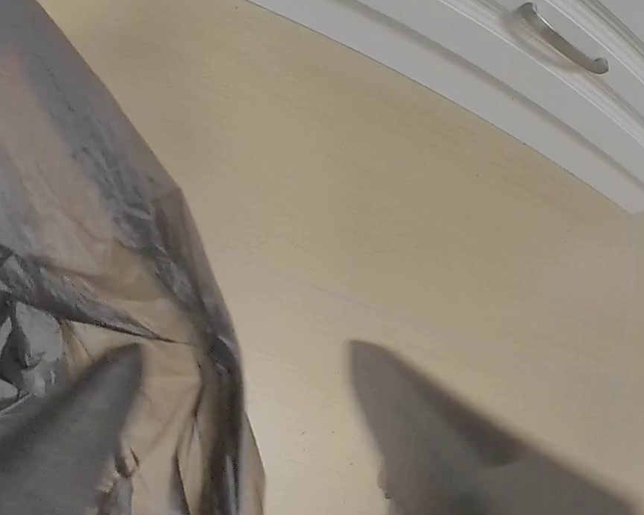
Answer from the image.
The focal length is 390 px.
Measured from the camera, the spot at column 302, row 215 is 0.362 m away.
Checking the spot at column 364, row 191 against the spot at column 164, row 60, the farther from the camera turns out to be the spot at column 364, row 191.
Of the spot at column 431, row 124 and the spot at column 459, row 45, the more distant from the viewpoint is the spot at column 431, row 124.
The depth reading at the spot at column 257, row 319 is 0.342 m.
